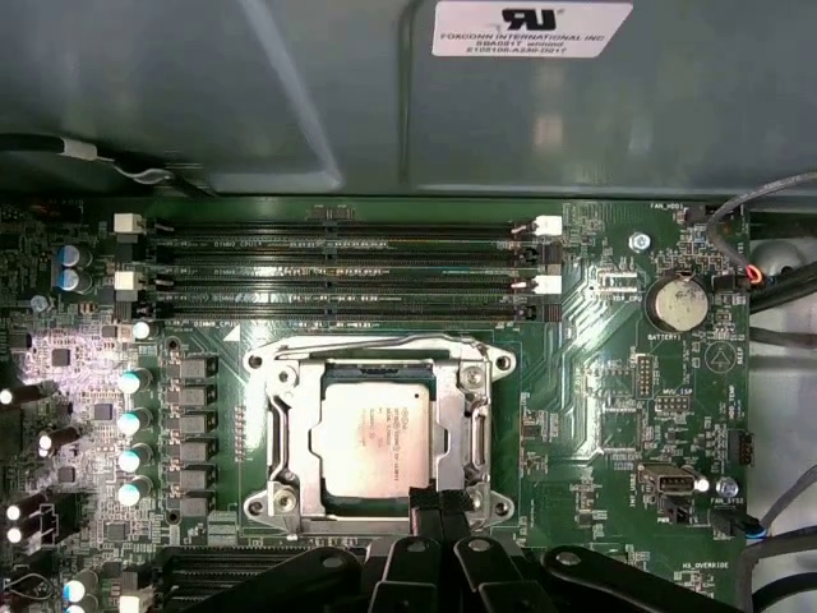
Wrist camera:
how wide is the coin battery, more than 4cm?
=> no
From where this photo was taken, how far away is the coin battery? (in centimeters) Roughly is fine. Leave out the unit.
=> 19
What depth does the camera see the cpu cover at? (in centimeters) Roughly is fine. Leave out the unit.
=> 19
